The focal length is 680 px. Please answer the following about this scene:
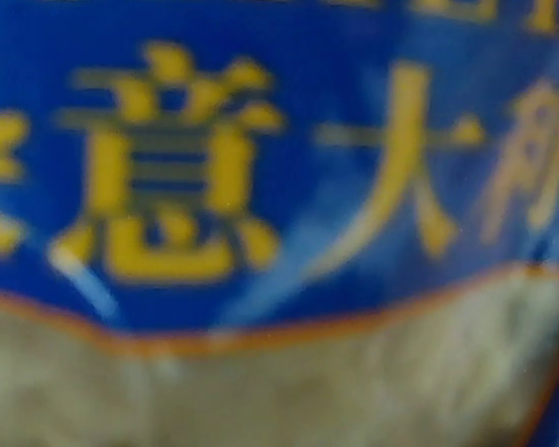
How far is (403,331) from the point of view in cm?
8.5

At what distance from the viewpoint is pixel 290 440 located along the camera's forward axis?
0.083 metres

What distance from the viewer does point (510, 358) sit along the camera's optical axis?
0.095 meters

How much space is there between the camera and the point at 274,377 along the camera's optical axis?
81mm

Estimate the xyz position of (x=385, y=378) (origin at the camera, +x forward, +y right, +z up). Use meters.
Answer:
(0.086, 0.014, -0.020)

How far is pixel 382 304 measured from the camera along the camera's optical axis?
82 mm

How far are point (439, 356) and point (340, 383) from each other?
0.050ft

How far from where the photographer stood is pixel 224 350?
0.254 ft

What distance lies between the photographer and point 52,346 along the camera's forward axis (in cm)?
7.4

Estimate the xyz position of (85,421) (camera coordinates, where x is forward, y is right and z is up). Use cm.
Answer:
(7.6, -2.3, -2.4)

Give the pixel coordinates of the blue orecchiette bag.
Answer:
[164, 15]

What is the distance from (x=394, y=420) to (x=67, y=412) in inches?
1.70

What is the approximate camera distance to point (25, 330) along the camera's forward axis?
0.073 m
